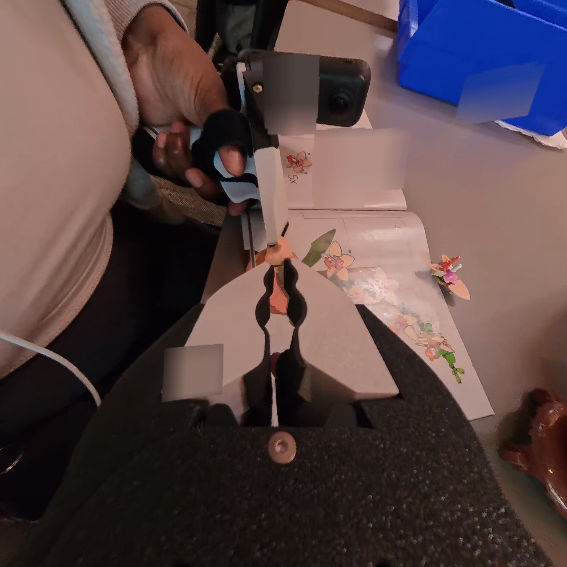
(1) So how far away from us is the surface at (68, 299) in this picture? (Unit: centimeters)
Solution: Depth: 16.9 centimeters.
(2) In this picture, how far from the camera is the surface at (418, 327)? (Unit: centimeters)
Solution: That's 20.1 centimeters.
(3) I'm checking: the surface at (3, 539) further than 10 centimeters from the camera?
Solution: Yep
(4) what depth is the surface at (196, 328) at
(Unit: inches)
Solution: It's 3.2 inches away.
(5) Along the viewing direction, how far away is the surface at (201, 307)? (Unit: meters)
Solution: The surface at (201, 307) sits about 0.092 meters away.
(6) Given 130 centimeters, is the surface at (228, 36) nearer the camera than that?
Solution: Yep
